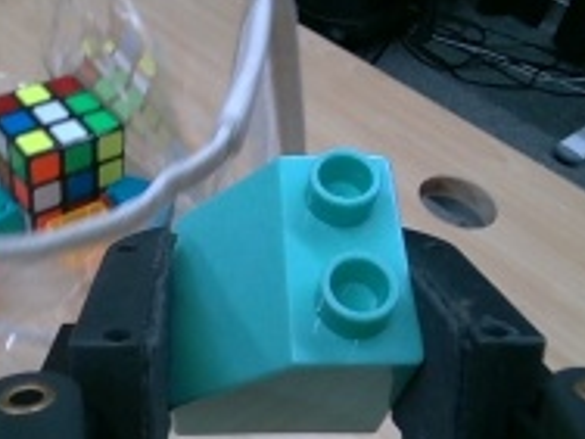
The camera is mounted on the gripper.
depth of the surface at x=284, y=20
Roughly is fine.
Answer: 18cm
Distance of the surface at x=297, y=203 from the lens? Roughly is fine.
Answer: 9cm
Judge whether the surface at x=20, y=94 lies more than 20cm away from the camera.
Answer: yes
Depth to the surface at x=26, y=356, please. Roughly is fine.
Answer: 29cm
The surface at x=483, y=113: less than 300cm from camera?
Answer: yes
